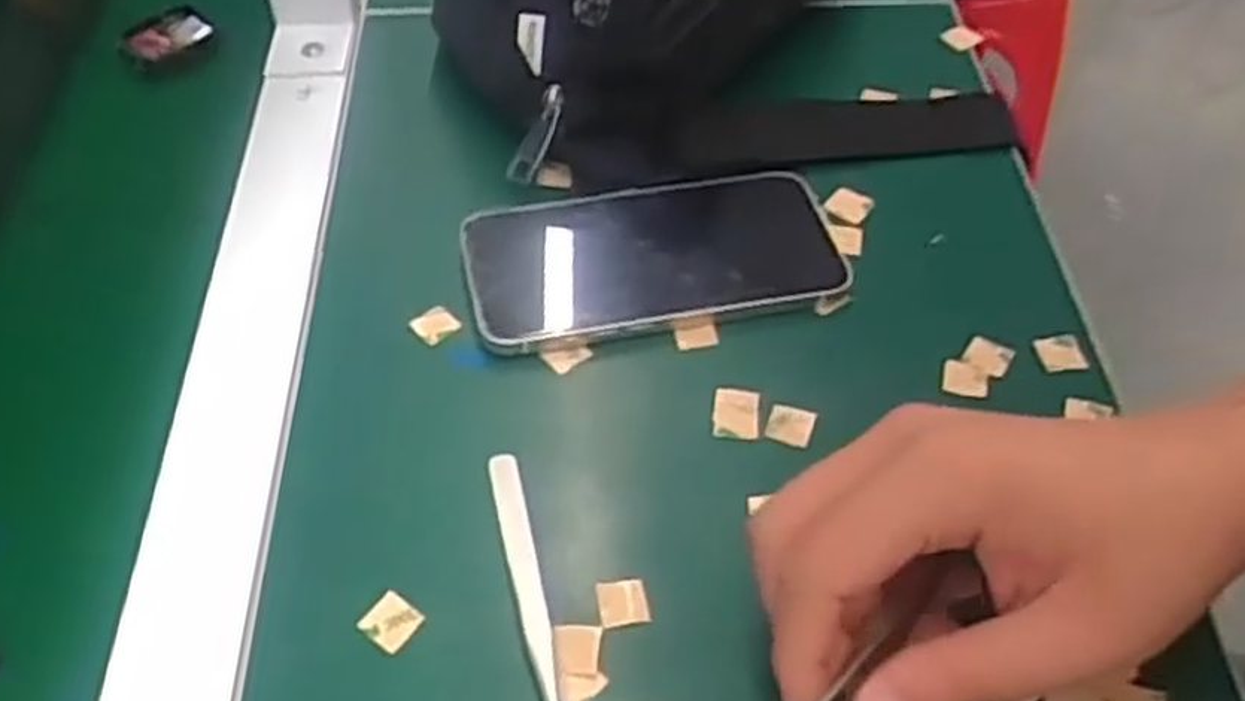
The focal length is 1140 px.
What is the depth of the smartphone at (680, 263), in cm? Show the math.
Opposite edges: (466, 293), (828, 229)
Real span across the line of sight ≈ 14.5 cm
Span in the image = √((828 − 466)² + (293 − 229)²) = 368 px
Depth = focal length × real span / span in the image = 1140 × 14.5 / 368 = 44.9 cm
